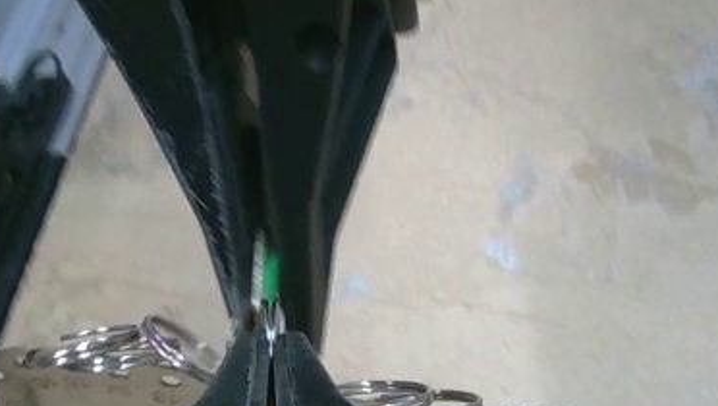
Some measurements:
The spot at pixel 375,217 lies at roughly 16.6 in from the camera.
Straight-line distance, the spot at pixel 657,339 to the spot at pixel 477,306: 2.9 in.
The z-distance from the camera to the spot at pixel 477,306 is 14.9 in.
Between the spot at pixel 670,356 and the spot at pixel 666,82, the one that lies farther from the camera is the spot at pixel 666,82.
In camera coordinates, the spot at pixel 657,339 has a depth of 13.8 in.
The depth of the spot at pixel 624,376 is 13.5 in.
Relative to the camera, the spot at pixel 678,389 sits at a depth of 13.2 in.
